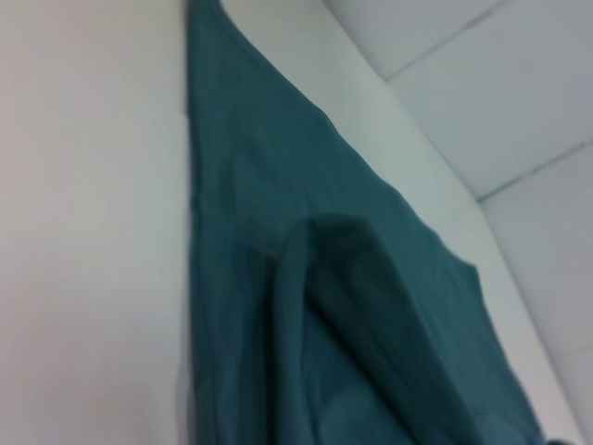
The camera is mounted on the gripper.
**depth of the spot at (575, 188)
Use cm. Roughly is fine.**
106 centimeters

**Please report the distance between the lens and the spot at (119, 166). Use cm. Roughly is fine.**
26 centimeters

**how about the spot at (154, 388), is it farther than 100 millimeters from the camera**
Yes

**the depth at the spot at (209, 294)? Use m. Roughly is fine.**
0.26 meters

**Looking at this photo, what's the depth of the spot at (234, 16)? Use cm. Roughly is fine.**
49 centimeters

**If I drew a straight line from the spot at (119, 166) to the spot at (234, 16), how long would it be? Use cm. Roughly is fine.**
28 centimeters

